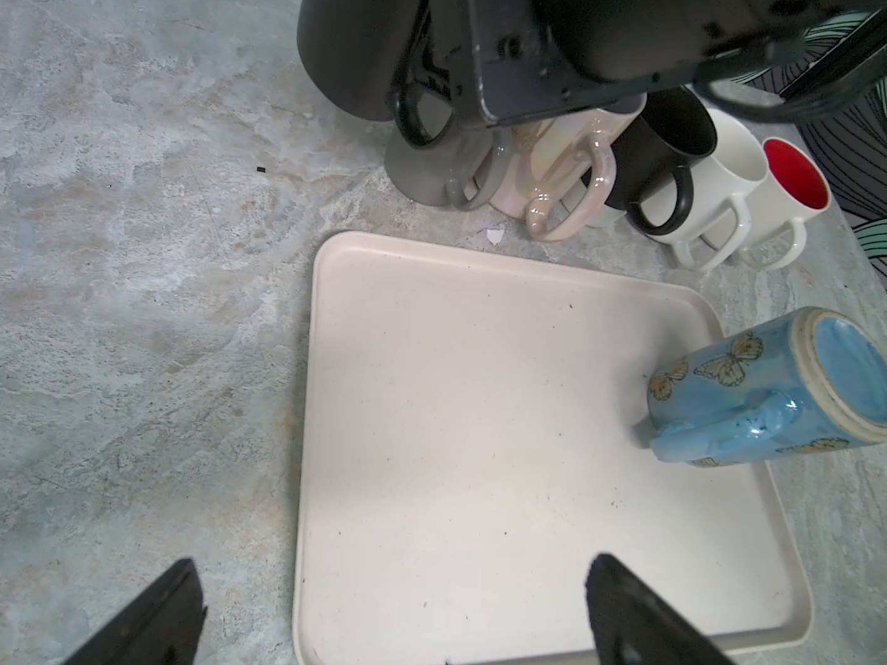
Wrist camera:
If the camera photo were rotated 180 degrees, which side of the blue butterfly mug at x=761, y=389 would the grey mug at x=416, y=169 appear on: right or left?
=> right
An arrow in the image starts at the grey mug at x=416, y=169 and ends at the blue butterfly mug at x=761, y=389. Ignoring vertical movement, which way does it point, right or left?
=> right
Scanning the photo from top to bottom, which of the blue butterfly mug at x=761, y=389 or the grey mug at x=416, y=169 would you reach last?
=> the blue butterfly mug
